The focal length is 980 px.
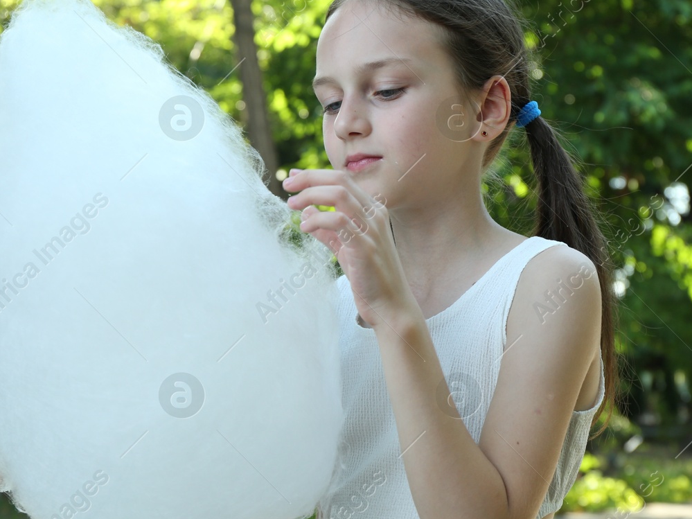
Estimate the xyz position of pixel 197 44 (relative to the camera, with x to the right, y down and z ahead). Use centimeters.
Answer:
(-130, -188, 849)

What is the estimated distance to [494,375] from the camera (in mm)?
1309

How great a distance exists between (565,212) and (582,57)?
717cm

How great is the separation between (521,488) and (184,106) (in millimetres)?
661

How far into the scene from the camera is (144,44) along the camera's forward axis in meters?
1.44

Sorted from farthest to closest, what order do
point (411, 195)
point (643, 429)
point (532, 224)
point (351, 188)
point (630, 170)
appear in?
point (643, 429) → point (630, 170) → point (532, 224) → point (411, 195) → point (351, 188)

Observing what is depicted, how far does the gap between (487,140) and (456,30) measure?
0.17 metres

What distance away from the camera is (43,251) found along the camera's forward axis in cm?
122

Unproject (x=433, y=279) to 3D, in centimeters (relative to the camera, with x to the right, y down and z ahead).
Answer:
(13, 3, 143)

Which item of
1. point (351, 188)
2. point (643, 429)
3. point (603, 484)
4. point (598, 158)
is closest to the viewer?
point (351, 188)

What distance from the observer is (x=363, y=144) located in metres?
1.28

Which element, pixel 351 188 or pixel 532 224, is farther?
pixel 532 224

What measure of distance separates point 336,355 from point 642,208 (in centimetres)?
790

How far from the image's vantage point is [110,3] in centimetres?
931

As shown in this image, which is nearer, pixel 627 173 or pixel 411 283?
pixel 411 283

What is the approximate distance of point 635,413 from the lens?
2017 cm

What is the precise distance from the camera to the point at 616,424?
16205 millimetres

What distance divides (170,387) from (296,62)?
740 cm

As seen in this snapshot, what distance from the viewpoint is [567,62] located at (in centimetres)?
850

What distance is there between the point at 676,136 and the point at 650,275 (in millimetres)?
1248

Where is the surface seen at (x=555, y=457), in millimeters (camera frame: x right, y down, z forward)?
(257, 243, 1209)

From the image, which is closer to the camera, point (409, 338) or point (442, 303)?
point (409, 338)

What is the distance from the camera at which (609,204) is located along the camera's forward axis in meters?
8.33
